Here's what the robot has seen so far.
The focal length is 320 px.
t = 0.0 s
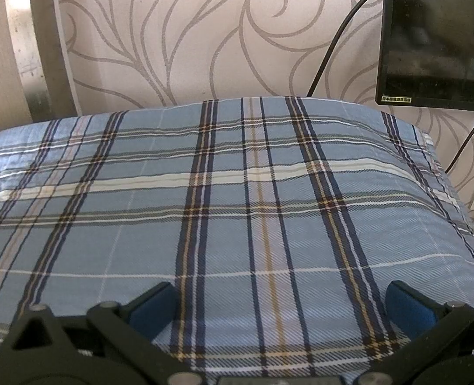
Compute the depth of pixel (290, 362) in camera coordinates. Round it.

It's about 12 cm away.

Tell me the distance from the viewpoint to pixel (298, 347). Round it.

The camera is 13 cm from pixel (298, 347).

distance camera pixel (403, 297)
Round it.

That's 12 cm.

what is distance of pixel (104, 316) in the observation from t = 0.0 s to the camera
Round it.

Approximately 8 cm.

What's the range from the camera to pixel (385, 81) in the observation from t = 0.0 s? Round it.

Somewhere near 36 cm.

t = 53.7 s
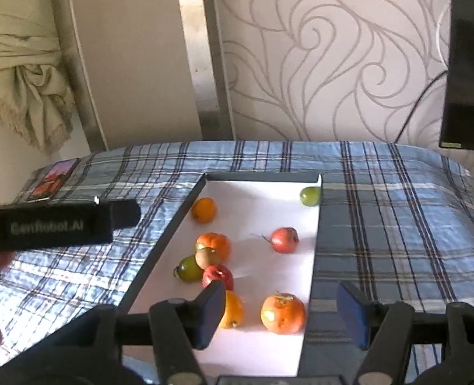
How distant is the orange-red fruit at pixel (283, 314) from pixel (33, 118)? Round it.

It's about 71 cm.

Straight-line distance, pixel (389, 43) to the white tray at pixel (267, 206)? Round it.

About 42 cm, straight-line.

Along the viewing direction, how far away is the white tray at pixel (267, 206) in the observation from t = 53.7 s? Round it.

The white tray at pixel (267, 206) in the observation from t = 53.7 s sits about 44 cm away.

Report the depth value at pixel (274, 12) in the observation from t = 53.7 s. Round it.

Depth: 58 cm.

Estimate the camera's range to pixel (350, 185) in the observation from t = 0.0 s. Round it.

Looks like 21 cm.

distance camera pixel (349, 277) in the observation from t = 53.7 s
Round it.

Close to 32 cm.

